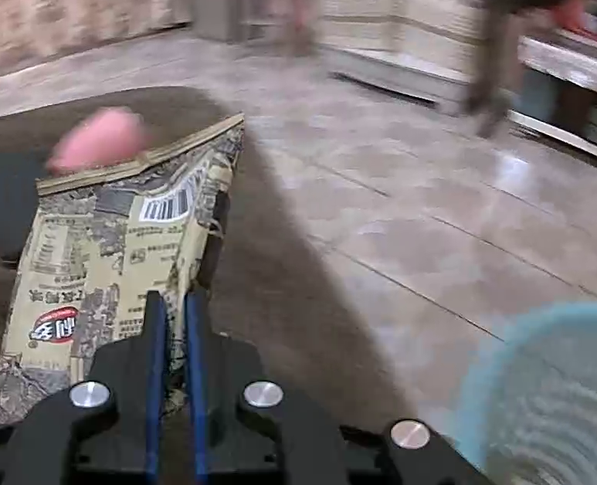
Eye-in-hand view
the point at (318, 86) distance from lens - 2.06 meters
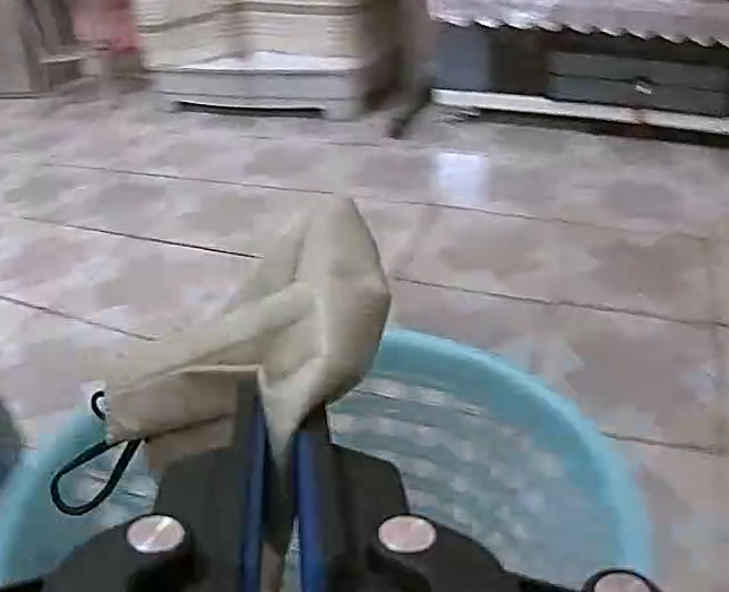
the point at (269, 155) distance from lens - 1.80 meters
